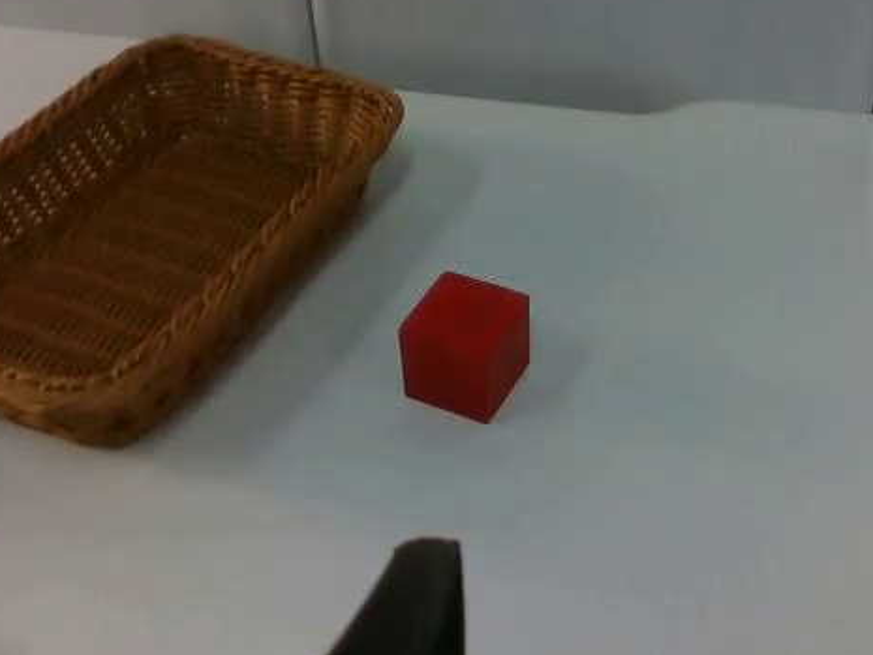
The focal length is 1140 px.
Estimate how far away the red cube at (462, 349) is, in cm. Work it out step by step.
Actual size ≈ 6.6 cm
Edges: (443, 407), (485, 282)
Apparent size = sqrt((485 - 443)^2 + (407 - 282)^2) = 132 px
Depth = focal length * actual size / apparent size = 1140 * 6.6 / 132 = 57.0 cm
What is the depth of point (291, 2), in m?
0.811
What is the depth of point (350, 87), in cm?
69.2
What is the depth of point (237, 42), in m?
0.844
